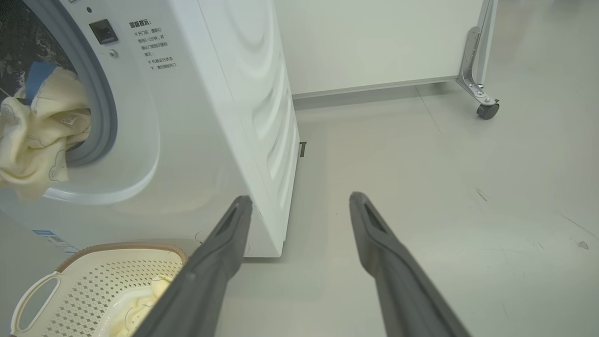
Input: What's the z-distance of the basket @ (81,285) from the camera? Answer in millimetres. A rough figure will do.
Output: Roughly 473 mm.
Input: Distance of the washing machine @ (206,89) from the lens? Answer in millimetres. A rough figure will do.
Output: It's roughly 265 mm from the lens.
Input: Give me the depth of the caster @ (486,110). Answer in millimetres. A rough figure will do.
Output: The camera is 770 mm from the caster @ (486,110).
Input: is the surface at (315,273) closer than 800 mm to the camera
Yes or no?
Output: Yes.
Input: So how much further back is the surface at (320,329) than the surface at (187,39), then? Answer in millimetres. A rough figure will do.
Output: Roughly 197 mm farther from the camera.
